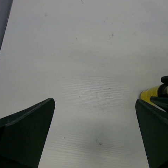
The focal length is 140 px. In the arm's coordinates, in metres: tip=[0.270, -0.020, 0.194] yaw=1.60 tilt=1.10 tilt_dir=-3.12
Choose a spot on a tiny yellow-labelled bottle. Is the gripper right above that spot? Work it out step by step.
Tiny yellow-labelled bottle: at (150, 94)
Where the gripper would land: (95, 109)
Offset right in the picture ≈ 0.105 m
Offset up in the picture ≈ 0.026 m
Picture right, in the arm's axes = (cos(yaw), sin(yaw)) = (cos(1.60), sin(1.60)) = (-0.029, 1.000)
Picture up, in the arm's axes = (-sin(yaw), cos(yaw)) = (-1.000, -0.029)
Move = offset right × picture right + offset up × picture up = 0.105 × (-0.029, 1.000) + 0.026 × (-1.000, -0.029) = (-0.029, 0.104) m
Target = tip + move = (0.270, -0.020) + (-0.029, 0.104) = (0.241, 0.084) m
Distance to move = √((-0.029)² + 0.104²) = 0.108 m
Lined up (within 0.02 m)? 0.108 ≥ 0.02, so no
